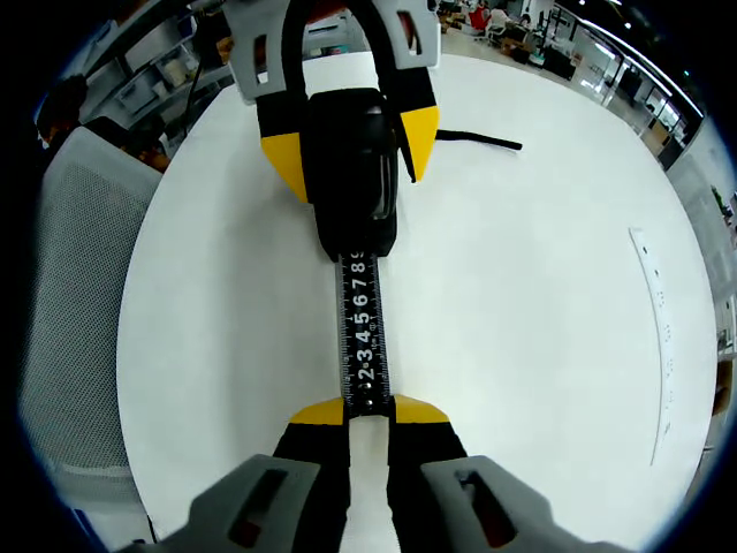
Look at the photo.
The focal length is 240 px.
> How wide should I open the fingers to get around the black white-numbered blade?
1 in
> What's the camera depth reading for the black white-numbered blade?
5 in
